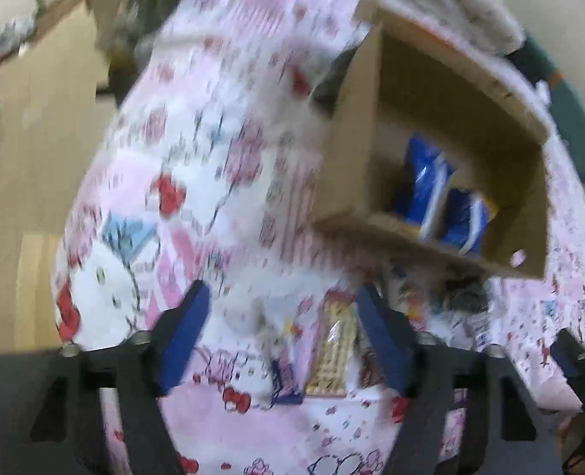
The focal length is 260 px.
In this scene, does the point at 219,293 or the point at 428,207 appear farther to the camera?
the point at 428,207

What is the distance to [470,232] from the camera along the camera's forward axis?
0.790ft

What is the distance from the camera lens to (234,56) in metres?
0.270

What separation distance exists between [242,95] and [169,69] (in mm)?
115

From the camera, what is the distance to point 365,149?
153 millimetres

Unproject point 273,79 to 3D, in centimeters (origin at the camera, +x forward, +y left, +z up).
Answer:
(27.2, 2.1, 18.7)

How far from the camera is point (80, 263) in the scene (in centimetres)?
16.5

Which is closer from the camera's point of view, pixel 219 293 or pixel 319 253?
pixel 219 293

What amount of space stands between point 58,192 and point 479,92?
1020 millimetres

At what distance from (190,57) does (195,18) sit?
0.348 feet

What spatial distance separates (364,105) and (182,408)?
0.269 metres

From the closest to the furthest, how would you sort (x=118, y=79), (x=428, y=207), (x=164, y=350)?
(x=164, y=350) < (x=428, y=207) < (x=118, y=79)

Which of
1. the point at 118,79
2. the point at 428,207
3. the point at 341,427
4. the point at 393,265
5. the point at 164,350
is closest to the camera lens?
the point at 164,350

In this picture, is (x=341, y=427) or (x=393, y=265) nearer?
(x=341, y=427)

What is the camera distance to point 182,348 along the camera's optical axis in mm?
80

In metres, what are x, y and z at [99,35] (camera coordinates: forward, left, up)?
(0.336, 0.437, 0.449)

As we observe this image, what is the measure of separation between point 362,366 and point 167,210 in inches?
8.55

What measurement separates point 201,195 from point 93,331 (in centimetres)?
14.9

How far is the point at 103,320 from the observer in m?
0.159

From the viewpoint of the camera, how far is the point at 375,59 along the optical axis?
0.542 feet

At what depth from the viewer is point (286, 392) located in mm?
186

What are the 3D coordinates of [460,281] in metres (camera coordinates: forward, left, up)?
(0.269, -0.203, -0.056)

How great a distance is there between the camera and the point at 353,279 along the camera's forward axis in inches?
9.18
